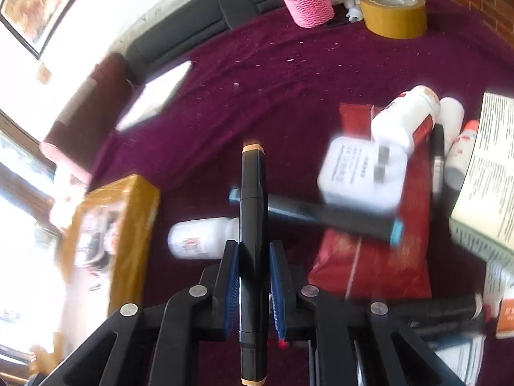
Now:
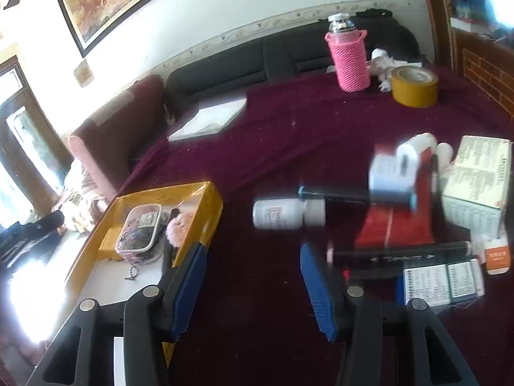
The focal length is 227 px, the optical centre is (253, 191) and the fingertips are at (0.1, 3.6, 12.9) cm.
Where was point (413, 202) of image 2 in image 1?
[397, 235]
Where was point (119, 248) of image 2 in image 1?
[77, 261]
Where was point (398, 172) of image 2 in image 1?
[371, 178]
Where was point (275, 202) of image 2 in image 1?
[193, 229]
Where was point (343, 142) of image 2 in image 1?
[294, 104]
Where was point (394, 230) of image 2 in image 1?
[363, 273]
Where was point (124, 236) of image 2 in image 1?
[82, 245]
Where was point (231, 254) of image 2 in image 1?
[164, 284]
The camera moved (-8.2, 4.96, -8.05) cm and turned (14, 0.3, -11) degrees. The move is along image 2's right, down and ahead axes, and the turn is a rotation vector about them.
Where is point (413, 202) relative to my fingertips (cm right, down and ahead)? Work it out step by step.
Same point in image 1: (397, 235)
Lens distortion: significant, but it mostly cancels in the depth
Without the rotation = (397, 235) rotated by (-14, -0.3, 11) degrees = (392, 327)
Parallax in y = 327 - 202 = 125 px
Pixels from centre = 327 - 191 = 136 px
Depth = (focal length * move down - pixels from centre * move ahead) / parallax = (227 * 4.96 - 136 * (-8.05)) / 125 = (1125.92 - (-1094.8)) / 125 = 2220.72 / 125 = 17.8 cm
Right of the camera ~ 15.4 cm
Down from the camera ~ 1.0 cm
From the fingertips = (right, down, depth) - fingertips = (15.4, 1.0, 17.8) - (0.1, 3.6, 12.9) = (15.3, -2.6, 4.9) cm
Between the fingers? no
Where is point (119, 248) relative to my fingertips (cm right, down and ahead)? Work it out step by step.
Same point in image 1: (77, 261)
Lens distortion: too large to triangulate
Estimated depth ~ 27.1 cm
Right of the camera ~ -18.7 cm
Down from the camera ~ 8.0 cm
From the fingertips = (right, down, depth) - fingertips = (-18.7, 8.0, 27.1) - (0.1, 3.6, 12.9) = (-18.8, 4.4, 14.2) cm
Between the fingers? no
